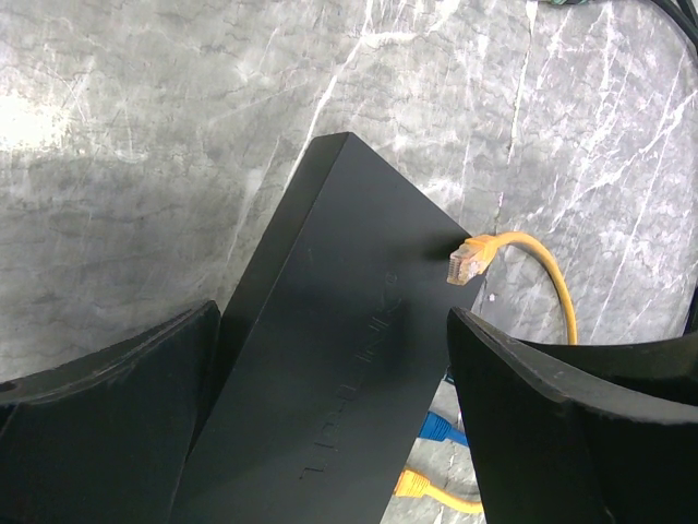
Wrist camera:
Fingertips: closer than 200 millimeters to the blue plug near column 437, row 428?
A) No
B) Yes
B)
